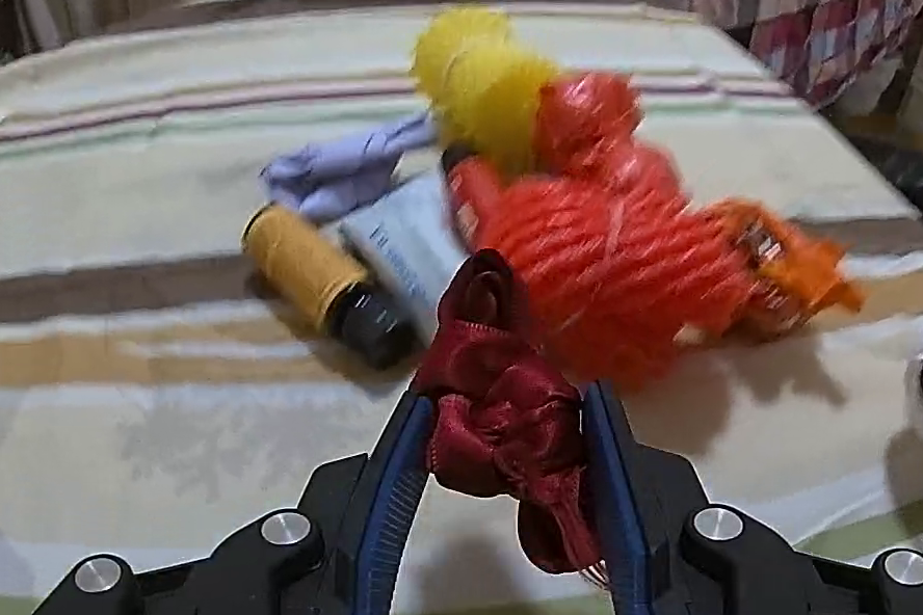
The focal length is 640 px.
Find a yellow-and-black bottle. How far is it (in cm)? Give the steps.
Position in the image: (319, 284)
Endpoints: (300, 320), (357, 261)
Span in the image = √((357 - 300)² + (320 - 261)²) = 82 px
Physical span ≈ 2.7 cm
Depth = focal length × physical span / span in the image = 640 × 2.7 / 82 = 21.1 cm
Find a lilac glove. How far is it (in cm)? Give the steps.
Position in the image: (342, 168)
Endpoints: (276, 201), (436, 137)
Span in the image = √((436 - 276)² + (201 - 137)²) = 172 px
Physical span ≈ 7.0 cm
Depth = focal length × physical span / span in the image = 640 × 7.0 / 172 = 26.0 cm
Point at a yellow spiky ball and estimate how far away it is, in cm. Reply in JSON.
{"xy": [471, 70], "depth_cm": 26.4}
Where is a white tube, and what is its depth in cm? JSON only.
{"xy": [403, 252], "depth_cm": 20.7}
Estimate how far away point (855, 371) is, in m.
0.204
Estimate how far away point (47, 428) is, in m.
0.164
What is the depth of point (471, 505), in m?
0.165
